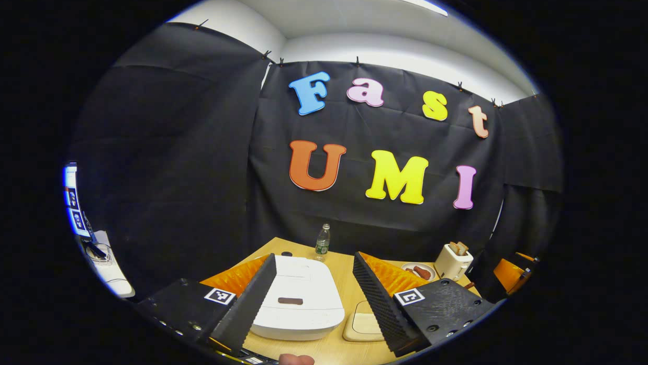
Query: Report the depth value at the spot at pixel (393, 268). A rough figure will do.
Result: The camera is separated from the spot at pixel (393, 268) by 11 cm.
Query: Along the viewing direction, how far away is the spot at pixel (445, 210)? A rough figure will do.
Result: From the lens, the spot at pixel (445, 210) is about 75 cm away.
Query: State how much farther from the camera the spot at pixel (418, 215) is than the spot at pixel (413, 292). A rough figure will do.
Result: Measured from the camera, the spot at pixel (418, 215) sits behind the spot at pixel (413, 292) by 73 cm.
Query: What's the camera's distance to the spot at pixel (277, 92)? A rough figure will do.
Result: From where the picture was taken, the spot at pixel (277, 92) is about 88 cm away.
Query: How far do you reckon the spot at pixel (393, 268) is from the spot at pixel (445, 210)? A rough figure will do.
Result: The spot at pixel (393, 268) and the spot at pixel (445, 210) are 92 cm apart.
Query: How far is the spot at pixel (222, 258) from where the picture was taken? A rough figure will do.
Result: The spot at pixel (222, 258) is at a depth of 75 cm.
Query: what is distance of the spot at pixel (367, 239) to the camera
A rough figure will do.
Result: The camera is separated from the spot at pixel (367, 239) by 84 cm.
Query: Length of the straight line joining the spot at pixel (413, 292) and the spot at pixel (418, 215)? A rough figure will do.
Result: The distance separating the spot at pixel (413, 292) and the spot at pixel (418, 215) is roughly 88 cm.
